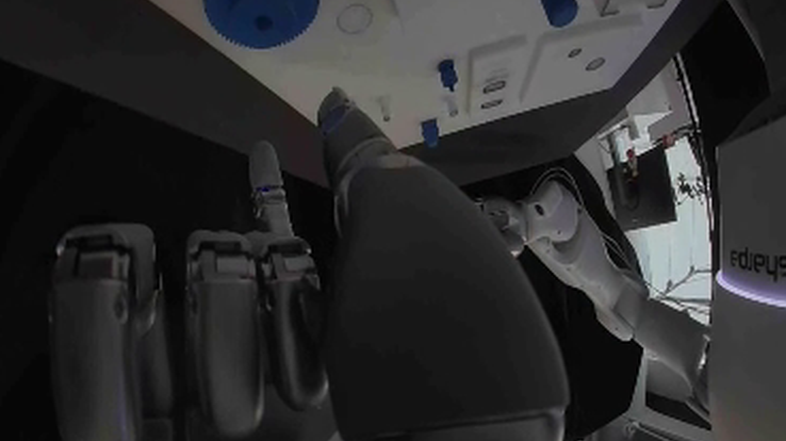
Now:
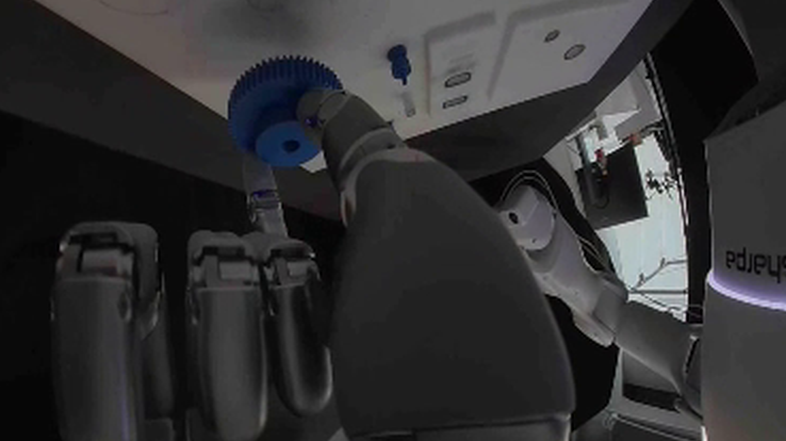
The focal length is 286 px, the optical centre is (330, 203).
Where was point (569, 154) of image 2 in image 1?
[601, 153]
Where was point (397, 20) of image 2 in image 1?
[449, 42]
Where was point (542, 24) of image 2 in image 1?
[566, 43]
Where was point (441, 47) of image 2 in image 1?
[482, 62]
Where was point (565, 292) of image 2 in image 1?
[588, 285]
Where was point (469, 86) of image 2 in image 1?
[504, 92]
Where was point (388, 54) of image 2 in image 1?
[439, 66]
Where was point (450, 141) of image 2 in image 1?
[483, 138]
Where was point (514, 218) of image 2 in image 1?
[540, 210]
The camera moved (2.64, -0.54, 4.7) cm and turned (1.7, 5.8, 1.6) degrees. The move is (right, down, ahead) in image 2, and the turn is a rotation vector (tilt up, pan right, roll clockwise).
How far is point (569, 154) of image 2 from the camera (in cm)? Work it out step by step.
Match in image 1: (601, 153)
Lens distortion: too large to triangulate
Estimated depth ≈ 132.0 cm
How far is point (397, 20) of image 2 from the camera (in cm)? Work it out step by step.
Match in image 1: (449, 42)
Lens distortion: too large to triangulate
Estimated depth ≈ 16.0 cm
